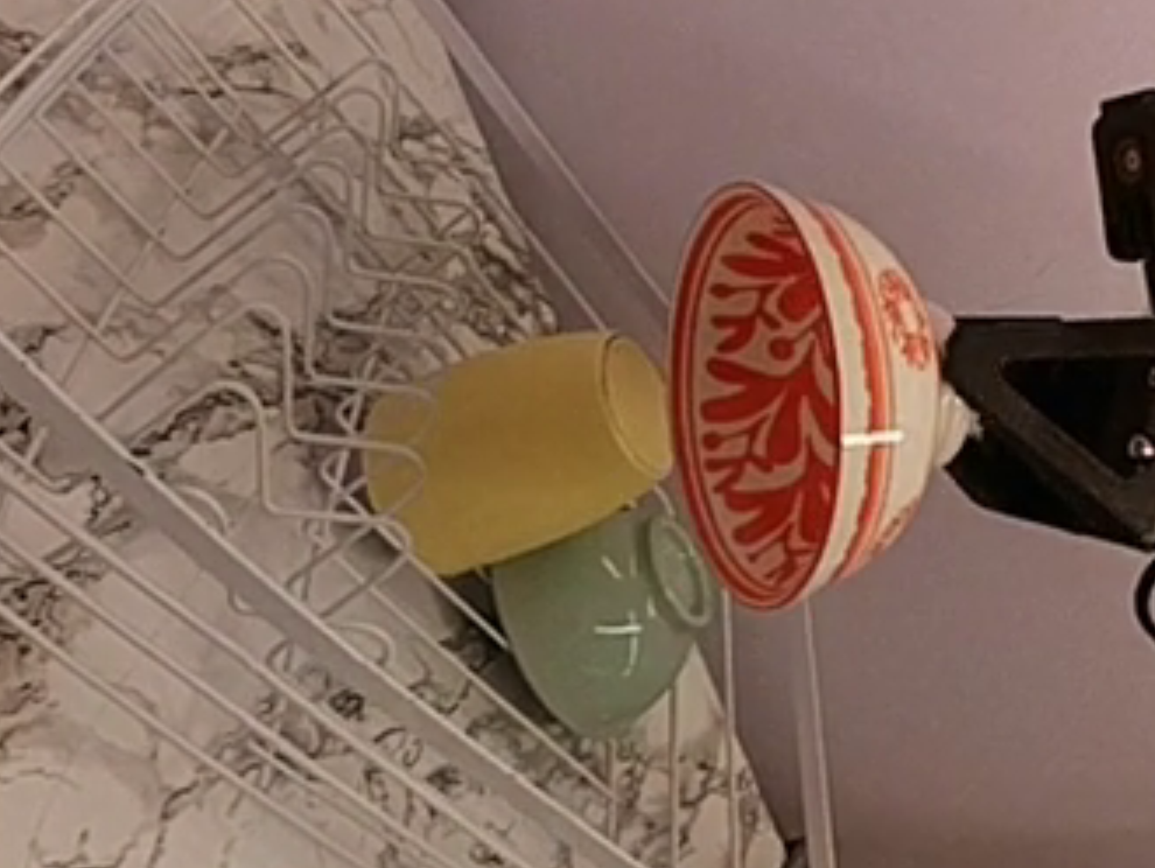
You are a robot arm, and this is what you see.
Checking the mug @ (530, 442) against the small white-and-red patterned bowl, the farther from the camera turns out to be the mug.
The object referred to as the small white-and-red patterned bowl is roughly 10.1cm long.
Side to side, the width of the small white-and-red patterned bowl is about 7.1cm.
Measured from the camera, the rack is 38.5cm away.
